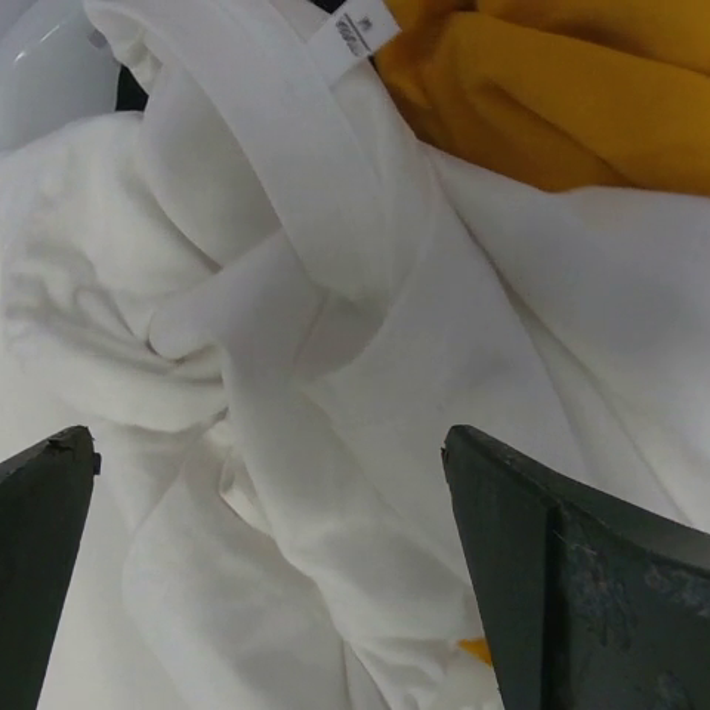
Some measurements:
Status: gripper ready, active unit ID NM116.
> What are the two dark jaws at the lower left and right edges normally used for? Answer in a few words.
Gripping and picking things up
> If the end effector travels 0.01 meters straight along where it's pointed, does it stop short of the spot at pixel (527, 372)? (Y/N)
Y.
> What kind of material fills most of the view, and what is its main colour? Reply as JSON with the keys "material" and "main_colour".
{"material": "fabric", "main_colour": "white"}
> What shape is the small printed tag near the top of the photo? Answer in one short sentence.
The tag is roughly rectangular.
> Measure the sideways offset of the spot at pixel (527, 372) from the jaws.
Right: 0.069 meters.
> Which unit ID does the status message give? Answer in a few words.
NM116
